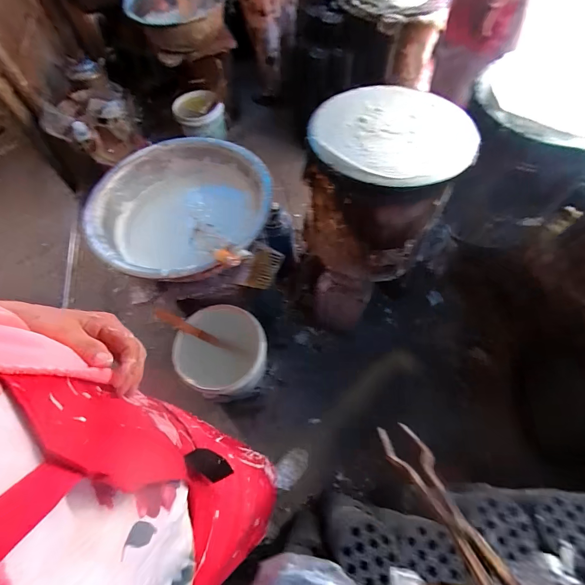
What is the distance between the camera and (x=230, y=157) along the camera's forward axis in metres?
1.011

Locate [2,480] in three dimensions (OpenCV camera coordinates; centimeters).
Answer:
(-15.4, 10.0, 17.3)

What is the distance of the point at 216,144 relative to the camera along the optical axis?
1.020m

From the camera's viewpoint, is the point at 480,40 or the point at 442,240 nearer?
the point at 442,240

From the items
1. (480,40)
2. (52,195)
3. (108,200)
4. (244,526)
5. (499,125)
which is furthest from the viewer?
(52,195)

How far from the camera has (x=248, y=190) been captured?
101.9 centimetres

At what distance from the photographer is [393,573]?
1.679ft

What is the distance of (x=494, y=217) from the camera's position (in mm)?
973

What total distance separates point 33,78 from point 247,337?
5.474 feet

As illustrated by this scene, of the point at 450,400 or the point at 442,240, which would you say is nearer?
the point at 442,240

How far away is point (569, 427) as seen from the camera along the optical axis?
101.7 cm

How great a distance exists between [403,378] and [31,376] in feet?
4.104

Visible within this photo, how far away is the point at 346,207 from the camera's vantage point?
2.564 ft

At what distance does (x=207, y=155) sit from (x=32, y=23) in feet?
5.724

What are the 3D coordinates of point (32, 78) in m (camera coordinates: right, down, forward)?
(-1.224, -1.011, 1.536)

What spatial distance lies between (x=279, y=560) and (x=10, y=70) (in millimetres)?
2032

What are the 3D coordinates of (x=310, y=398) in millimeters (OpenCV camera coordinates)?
(75, 433, 1328)

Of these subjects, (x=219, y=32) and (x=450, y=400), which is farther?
(x=219, y=32)

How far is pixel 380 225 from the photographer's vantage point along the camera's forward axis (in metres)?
0.798

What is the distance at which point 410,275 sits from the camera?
1.264 metres

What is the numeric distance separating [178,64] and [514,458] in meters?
2.287

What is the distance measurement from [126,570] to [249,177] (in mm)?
947

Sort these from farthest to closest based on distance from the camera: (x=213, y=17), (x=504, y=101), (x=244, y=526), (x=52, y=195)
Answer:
(x=52, y=195), (x=213, y=17), (x=504, y=101), (x=244, y=526)
